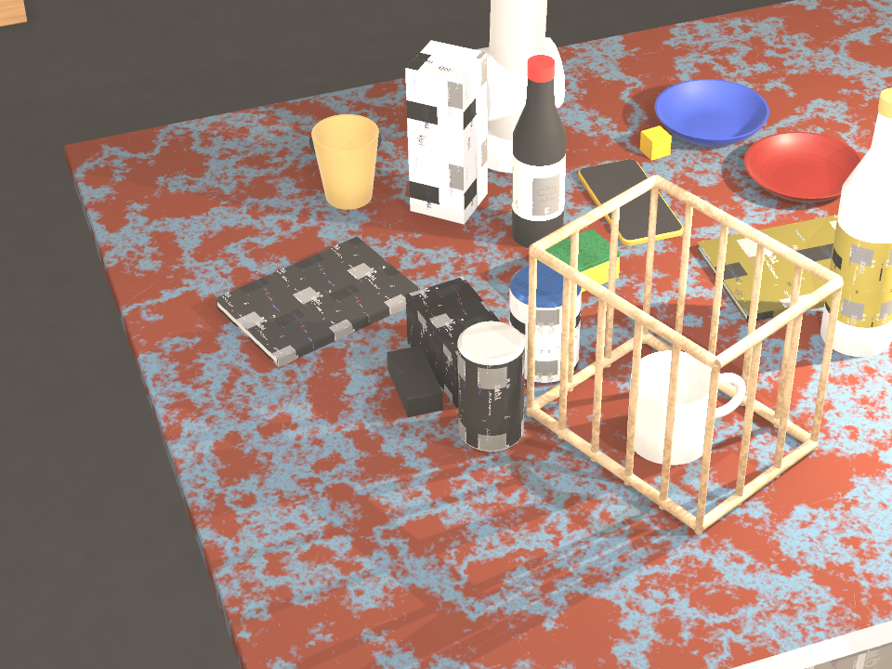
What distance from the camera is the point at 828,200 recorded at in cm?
213.0

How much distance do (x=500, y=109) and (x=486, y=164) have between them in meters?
0.07

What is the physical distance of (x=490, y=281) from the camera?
6.622 feet

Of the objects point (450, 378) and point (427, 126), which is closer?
point (450, 378)

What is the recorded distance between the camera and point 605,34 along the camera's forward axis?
3838 mm

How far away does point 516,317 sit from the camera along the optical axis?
183.9 centimetres

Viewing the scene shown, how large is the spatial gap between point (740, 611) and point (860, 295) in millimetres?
404

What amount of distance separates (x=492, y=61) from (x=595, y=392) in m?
0.55

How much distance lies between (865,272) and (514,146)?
0.42 meters

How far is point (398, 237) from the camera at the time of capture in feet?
6.84

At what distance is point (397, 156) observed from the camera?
2.22m

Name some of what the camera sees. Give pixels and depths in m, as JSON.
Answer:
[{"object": "box", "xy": [447, 131], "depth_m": 2.030}, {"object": "can", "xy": [491, 386], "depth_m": 1.740}]

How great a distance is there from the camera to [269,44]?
12.565 feet

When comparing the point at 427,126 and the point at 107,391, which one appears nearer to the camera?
the point at 427,126

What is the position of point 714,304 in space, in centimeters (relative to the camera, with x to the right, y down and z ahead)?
(27.2, -3.1, 180.7)

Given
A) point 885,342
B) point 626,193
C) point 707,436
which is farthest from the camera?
point 885,342

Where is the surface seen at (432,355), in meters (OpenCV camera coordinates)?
(-0.014, 0.022, 1.872)

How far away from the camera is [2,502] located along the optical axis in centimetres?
276.1
